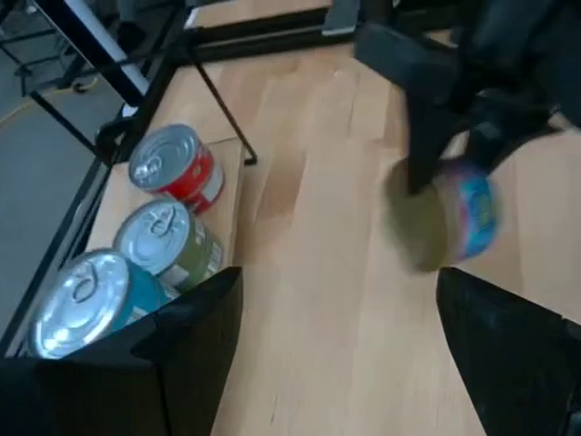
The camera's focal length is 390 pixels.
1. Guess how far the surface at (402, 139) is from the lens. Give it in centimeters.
I'd say 46.3 cm.
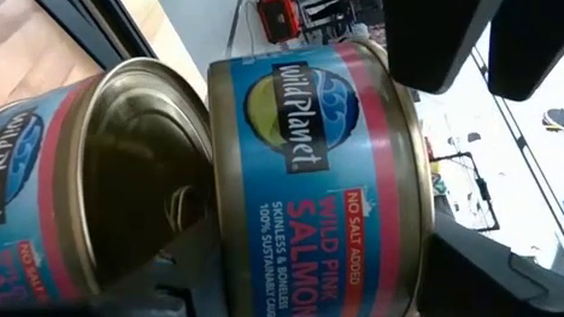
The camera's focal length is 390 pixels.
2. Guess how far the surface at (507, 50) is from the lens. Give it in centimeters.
I'd say 11.8 cm.
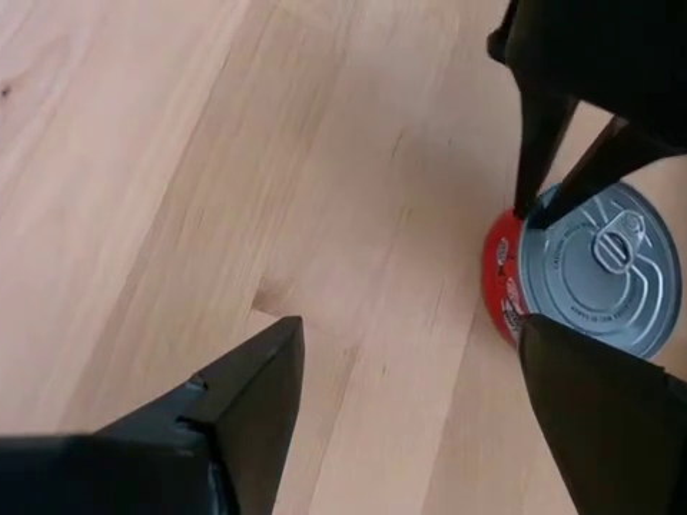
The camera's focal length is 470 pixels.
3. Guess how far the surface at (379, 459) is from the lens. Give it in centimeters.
I'd say 18.9 cm.
